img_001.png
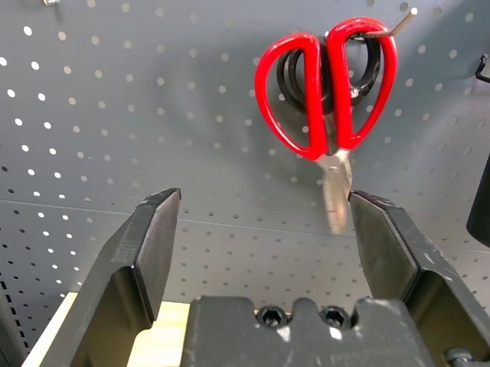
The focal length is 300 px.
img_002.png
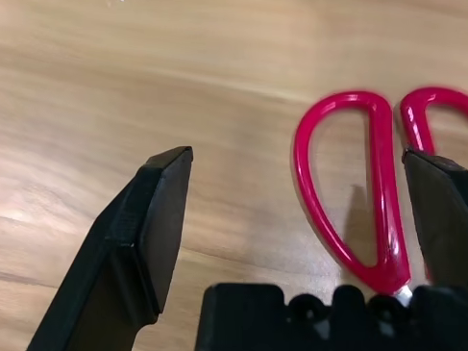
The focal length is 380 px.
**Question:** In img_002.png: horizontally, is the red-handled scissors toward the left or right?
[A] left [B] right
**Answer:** [B]

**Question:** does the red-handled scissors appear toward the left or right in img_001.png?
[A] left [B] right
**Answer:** [B]

